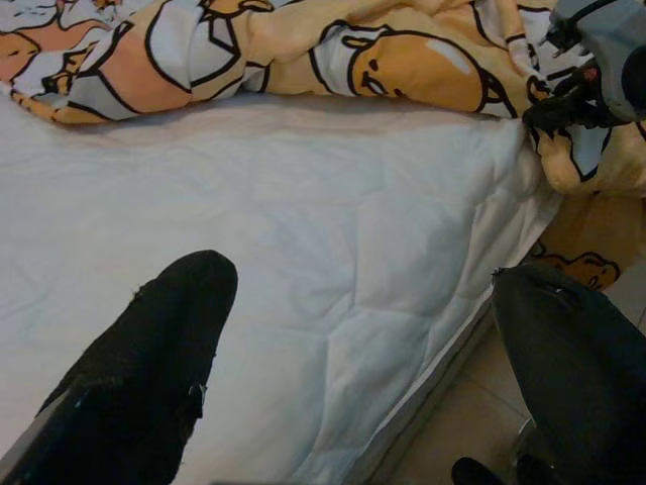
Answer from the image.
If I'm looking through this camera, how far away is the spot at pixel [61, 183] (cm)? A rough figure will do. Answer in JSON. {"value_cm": 39}
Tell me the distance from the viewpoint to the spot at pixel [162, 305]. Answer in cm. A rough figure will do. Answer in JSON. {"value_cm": 7}
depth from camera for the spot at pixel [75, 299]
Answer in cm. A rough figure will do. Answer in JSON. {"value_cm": 31}
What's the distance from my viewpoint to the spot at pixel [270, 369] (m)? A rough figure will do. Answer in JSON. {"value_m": 0.29}
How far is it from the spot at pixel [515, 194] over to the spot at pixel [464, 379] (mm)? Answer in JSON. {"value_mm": 578}
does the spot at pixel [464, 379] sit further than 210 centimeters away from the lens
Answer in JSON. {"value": false}
